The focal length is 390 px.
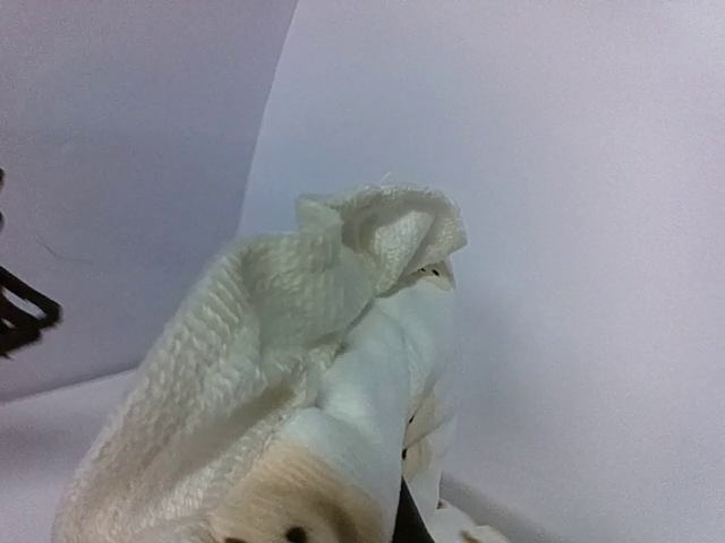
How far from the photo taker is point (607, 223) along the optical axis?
0.382m

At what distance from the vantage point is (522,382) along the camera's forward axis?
46.6 cm

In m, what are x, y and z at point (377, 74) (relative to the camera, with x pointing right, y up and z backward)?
(0.035, 0.300, -0.535)

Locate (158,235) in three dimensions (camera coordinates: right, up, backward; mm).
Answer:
(-362, 68, -651)

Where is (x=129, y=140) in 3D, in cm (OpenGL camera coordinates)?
(-36.1, 21.2, -52.8)

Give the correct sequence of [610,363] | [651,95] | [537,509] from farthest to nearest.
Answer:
[537,509] → [610,363] → [651,95]

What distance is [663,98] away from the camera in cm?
31.6

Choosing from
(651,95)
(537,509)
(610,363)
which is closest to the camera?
(651,95)

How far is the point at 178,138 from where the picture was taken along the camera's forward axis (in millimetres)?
595

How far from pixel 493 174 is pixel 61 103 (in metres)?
0.610

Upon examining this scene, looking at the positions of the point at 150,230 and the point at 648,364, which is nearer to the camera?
the point at 648,364

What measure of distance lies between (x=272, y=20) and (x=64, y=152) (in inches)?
16.96

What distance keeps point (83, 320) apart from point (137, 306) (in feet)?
0.383

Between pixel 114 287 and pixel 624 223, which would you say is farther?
pixel 114 287

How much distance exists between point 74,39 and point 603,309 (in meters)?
0.782

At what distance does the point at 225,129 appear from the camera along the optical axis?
65.9 cm

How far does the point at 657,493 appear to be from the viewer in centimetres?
35.1

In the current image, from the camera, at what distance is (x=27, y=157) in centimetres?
40.6

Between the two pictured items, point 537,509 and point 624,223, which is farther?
point 537,509

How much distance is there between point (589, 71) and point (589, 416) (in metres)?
0.428

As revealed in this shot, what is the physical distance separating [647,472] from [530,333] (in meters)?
0.263

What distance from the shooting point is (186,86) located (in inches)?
21.92

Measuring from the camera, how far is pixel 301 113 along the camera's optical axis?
0.635 metres
